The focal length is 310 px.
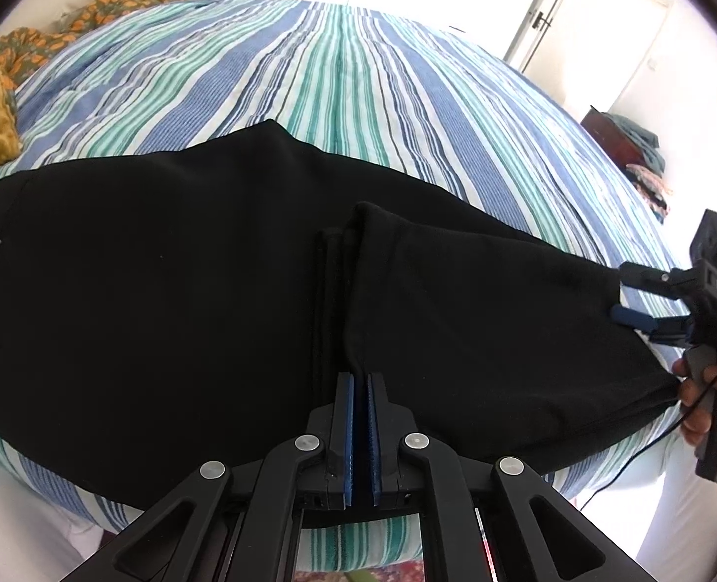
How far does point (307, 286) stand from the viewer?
13.6 cm

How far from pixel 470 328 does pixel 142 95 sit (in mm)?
415

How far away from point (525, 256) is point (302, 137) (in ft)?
0.668

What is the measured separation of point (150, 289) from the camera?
0.111 metres

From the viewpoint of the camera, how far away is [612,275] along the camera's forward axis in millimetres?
212

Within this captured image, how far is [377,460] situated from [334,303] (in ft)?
0.252

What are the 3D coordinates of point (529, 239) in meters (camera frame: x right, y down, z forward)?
(0.138, -0.043, 0.216)

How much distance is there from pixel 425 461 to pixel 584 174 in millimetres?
577

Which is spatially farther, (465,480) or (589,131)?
(589,131)

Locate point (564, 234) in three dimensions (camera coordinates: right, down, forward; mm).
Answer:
(222, -64, 271)

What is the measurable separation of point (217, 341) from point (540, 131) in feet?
2.026

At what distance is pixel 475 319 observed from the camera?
0.496 feet

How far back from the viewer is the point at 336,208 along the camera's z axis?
6.49 inches

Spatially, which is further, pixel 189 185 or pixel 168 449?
pixel 189 185

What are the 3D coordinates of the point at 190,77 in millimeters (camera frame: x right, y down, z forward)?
(-209, -272, 270)

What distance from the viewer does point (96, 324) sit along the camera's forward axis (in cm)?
9.3

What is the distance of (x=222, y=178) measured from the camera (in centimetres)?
15.5

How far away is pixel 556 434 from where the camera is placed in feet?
0.411

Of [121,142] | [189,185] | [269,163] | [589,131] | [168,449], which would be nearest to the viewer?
[168,449]

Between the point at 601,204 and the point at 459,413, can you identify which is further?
the point at 601,204

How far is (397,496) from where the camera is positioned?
59 mm

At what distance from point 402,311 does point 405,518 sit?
0.310ft

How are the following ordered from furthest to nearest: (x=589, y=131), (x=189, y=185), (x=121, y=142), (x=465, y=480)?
1. (x=589, y=131)
2. (x=121, y=142)
3. (x=189, y=185)
4. (x=465, y=480)
